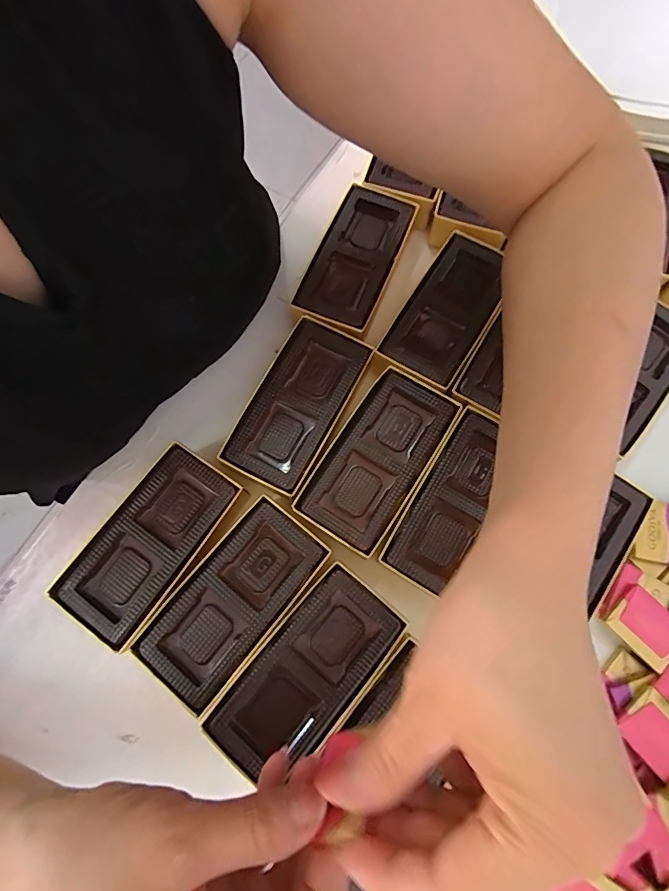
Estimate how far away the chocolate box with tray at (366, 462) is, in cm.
27.1
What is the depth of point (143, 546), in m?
0.253
